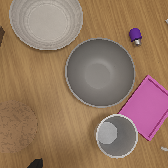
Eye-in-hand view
The cup at (x=116, y=135) has a depth from the camera of 436 mm.
The bowl at (x=100, y=72) has a depth from the camera of 451 mm.
The point at (x=10, y=27) has a depth from the camera of 449 mm.
The point at (x=163, y=11) has a depth from the camera of 492 mm.
The point at (x=70, y=132) has a depth from the camera of 431 mm.
The tray at (x=148, y=107) has a depth from the camera of 453 mm.
